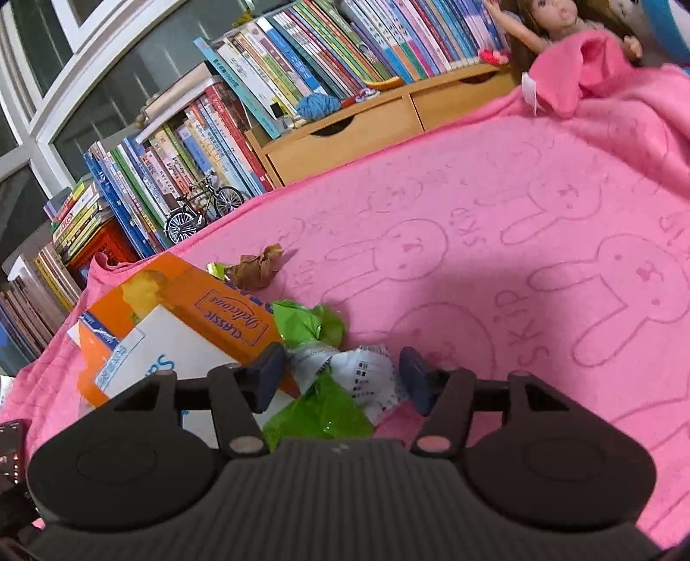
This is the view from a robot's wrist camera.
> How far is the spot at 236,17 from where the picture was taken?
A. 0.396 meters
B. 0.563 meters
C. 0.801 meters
B. 0.563 meters
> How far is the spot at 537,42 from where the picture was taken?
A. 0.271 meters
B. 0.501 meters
A. 0.271 meters
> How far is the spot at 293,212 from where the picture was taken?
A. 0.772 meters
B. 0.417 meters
B. 0.417 meters
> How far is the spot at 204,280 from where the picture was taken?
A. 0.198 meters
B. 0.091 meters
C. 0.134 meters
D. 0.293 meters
A. 0.198 meters
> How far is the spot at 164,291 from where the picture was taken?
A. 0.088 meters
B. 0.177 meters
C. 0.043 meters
B. 0.177 meters
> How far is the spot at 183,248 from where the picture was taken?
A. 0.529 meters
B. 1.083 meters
A. 0.529 meters
